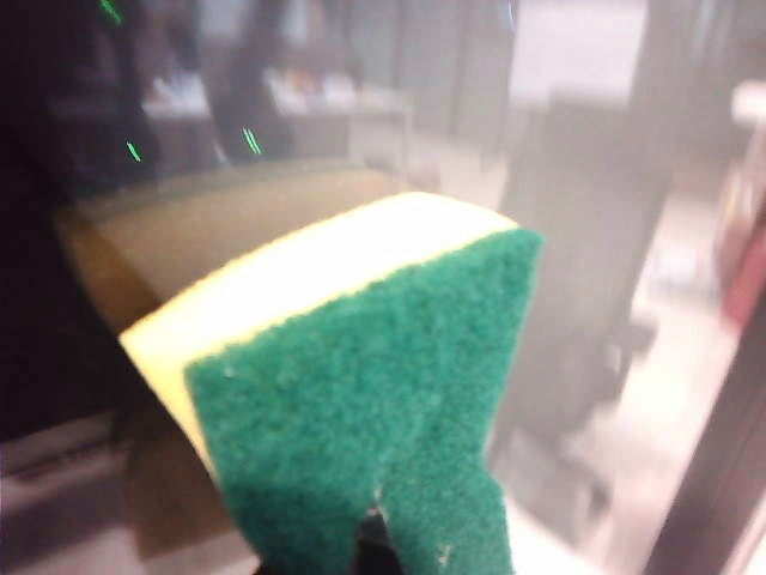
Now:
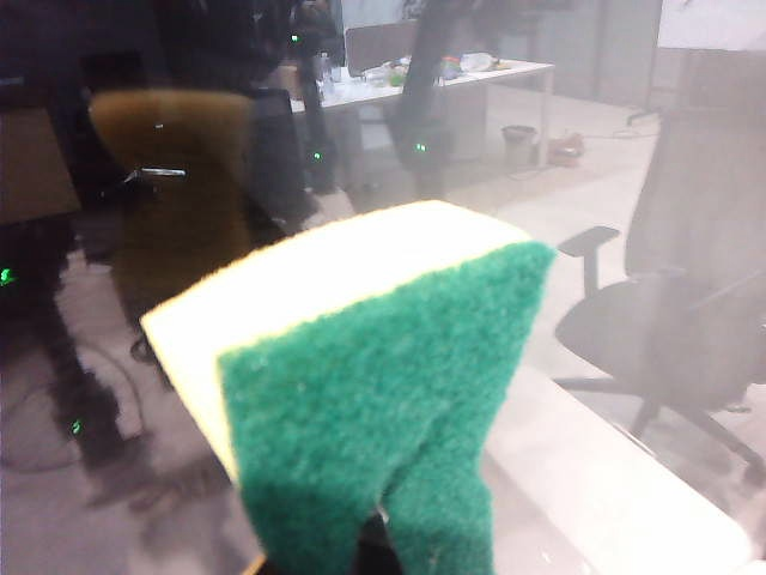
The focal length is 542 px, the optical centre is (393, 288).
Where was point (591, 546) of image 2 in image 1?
out of view
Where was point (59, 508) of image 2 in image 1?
out of view
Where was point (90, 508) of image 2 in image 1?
out of view
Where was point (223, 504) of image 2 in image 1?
out of view
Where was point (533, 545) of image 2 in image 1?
out of view
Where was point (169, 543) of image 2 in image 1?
out of view
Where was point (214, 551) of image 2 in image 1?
out of view
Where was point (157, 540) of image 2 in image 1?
out of view
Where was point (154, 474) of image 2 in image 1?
out of view
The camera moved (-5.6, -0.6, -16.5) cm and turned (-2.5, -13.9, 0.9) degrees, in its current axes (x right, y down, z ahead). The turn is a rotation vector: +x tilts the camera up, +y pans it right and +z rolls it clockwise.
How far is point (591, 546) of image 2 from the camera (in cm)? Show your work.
Same point in image 1: out of view, so can't triangulate
Depth by eye ≈ 69.8 cm
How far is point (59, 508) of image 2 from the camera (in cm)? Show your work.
Same point in image 1: out of view, so can't triangulate
Depth by eye ≈ 80.9 cm
